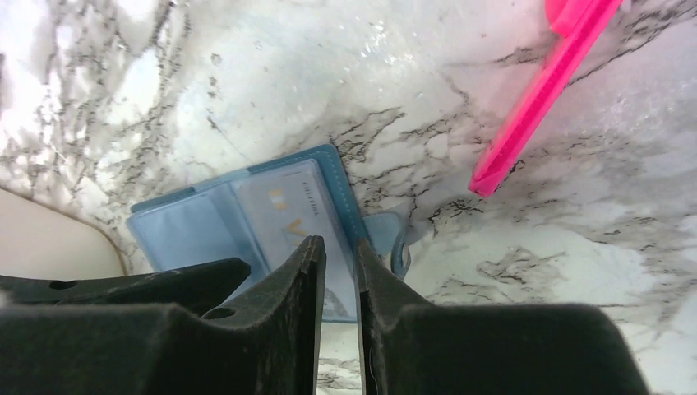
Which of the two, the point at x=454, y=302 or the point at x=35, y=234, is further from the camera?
the point at x=35, y=234

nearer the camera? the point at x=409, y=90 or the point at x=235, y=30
the point at x=409, y=90

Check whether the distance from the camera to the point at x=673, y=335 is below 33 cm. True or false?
true

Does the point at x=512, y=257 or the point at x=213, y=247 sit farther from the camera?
the point at x=213, y=247

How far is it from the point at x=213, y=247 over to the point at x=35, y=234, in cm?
22 cm

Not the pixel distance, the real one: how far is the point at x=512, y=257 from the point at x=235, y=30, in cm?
16 cm

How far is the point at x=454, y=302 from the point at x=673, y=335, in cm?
8 cm

